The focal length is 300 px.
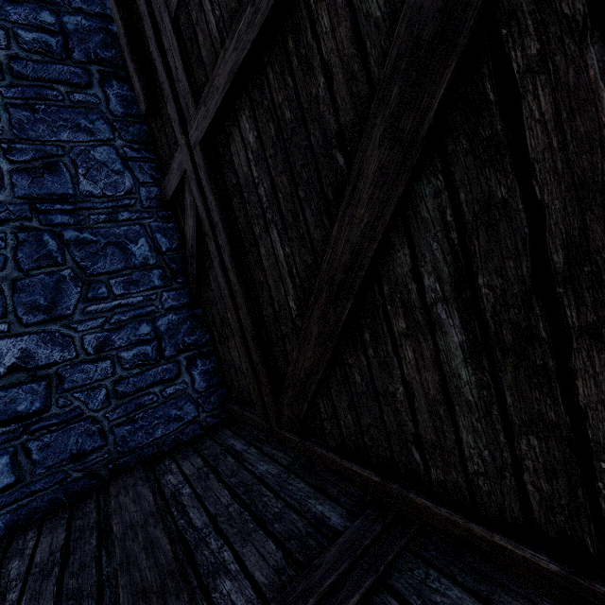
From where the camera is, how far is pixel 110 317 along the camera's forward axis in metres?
3.50

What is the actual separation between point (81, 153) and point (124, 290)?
1641 mm

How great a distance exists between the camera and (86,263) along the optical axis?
135 inches

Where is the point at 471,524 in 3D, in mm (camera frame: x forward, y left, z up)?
(1390, -775, -1018)

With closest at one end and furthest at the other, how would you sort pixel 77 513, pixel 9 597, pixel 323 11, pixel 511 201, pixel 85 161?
pixel 511 201 → pixel 323 11 → pixel 9 597 → pixel 77 513 → pixel 85 161

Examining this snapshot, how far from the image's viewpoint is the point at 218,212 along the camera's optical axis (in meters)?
2.67

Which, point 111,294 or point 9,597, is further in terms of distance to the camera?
point 111,294

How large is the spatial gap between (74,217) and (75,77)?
1679 millimetres

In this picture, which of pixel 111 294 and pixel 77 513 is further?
pixel 111 294

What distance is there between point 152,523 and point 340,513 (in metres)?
1.52

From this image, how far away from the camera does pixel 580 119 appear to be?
84 centimetres

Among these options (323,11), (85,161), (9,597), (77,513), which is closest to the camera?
(323,11)

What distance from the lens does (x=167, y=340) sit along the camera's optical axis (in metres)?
3.82

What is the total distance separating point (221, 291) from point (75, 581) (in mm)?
2471

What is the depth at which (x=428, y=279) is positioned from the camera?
133 cm

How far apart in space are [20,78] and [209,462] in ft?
15.0

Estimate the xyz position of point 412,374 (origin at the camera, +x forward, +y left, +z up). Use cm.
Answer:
(154, -56, -37)

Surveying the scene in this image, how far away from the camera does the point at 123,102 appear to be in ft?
12.5

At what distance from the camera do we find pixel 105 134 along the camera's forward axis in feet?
12.0

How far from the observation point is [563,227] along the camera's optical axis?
36.6 inches

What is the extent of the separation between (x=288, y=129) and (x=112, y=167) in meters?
2.95

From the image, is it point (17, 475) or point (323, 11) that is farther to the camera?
point (17, 475)

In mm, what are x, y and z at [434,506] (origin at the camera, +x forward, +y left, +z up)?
(1540, -671, -1037)
